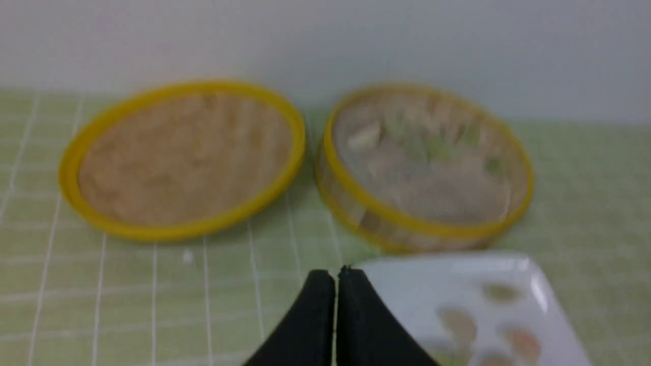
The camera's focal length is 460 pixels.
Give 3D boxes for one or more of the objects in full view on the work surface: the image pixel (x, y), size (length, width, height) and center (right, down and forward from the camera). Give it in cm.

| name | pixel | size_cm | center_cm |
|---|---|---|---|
| round yellow-rimmed basket | [74, 155] | [24.1, 23.3, 8.1] | [-14.8, -3.4, 49.1] |
| round yellow-rimmed basket | [385, 224] | [24.6, 23.9, 6.6] | [11.9, -2.4, 56.5] |

